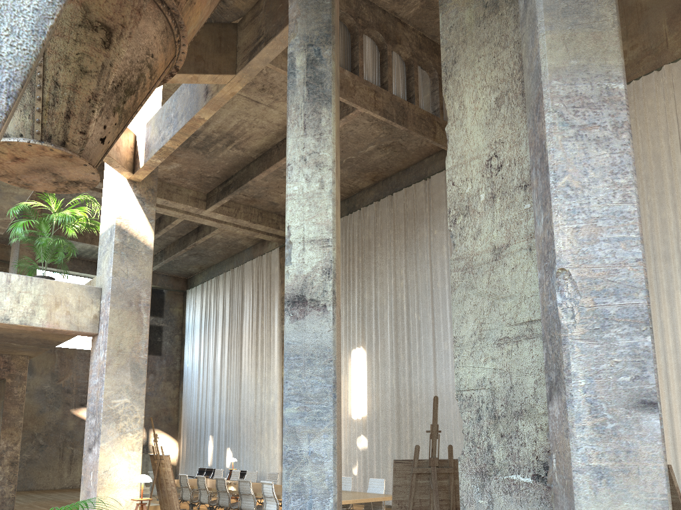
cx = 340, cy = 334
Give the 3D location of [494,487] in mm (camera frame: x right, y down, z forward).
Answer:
(847, 848, 3216)

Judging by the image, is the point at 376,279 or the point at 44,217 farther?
the point at 376,279

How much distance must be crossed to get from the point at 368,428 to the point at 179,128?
1055cm

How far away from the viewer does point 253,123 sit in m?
14.2

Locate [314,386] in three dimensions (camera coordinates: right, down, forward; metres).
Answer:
(-0.15, 0.32, 3.53)

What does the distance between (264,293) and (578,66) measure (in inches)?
769

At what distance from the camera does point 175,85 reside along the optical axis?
12674 millimetres

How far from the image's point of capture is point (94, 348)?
878 centimetres

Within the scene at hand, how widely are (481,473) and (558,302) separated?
1408 millimetres

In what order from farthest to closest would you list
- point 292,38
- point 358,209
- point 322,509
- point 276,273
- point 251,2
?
1. point 276,273
2. point 358,209
3. point 251,2
4. point 292,38
5. point 322,509

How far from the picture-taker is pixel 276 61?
11.2 meters

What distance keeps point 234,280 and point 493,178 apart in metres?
20.6

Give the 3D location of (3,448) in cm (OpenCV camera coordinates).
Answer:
(-790, 269, 1371)

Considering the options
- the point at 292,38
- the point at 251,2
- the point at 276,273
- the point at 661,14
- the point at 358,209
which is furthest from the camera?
the point at 276,273

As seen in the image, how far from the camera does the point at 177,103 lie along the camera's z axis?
7.73 metres

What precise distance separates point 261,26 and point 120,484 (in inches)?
243

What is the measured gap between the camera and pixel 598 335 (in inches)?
84.4

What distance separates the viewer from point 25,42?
4.59ft

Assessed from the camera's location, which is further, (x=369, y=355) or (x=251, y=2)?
(x=369, y=355)

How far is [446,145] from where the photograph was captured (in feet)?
46.8

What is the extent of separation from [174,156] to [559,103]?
15011 mm

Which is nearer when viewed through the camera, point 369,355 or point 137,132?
point 137,132

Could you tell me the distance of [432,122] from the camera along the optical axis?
14038 millimetres
